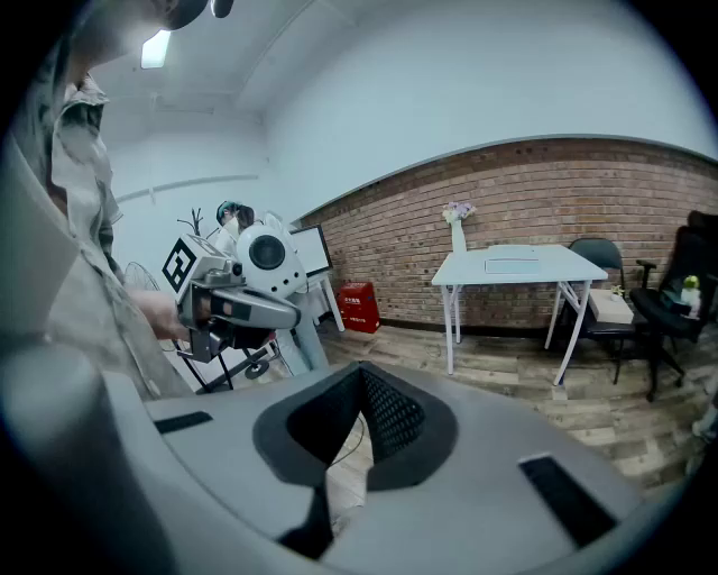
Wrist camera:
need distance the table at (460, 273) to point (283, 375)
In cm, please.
175.0 cm
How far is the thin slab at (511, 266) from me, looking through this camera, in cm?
60.5 cm
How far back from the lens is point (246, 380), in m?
1.462 m
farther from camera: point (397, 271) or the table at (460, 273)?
Point (397, 271)
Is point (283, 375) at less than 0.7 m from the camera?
No
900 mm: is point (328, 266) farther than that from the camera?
Yes
